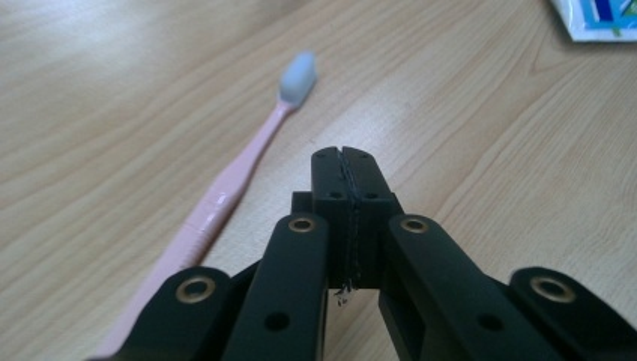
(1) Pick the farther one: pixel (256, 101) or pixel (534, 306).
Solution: pixel (256, 101)
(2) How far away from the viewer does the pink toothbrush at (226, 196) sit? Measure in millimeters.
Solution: 145
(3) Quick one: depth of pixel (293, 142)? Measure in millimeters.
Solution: 160
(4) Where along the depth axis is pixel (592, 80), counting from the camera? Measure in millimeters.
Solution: 192
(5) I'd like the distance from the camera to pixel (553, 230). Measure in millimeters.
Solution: 148
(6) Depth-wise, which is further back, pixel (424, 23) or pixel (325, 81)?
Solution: pixel (424, 23)
